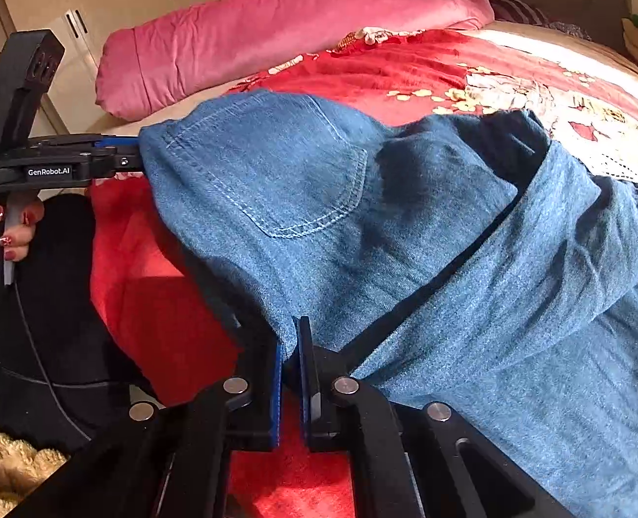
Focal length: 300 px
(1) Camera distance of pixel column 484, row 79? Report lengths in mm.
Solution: Approx. 287 mm.
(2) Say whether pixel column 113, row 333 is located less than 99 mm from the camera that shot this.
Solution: No.
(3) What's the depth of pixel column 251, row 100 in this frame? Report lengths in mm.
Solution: Approx. 174 mm.
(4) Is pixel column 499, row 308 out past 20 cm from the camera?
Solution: No.
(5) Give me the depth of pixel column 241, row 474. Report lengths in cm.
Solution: Approx. 11.2 cm.
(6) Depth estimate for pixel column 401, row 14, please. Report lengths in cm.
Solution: Approx. 56.0 cm.
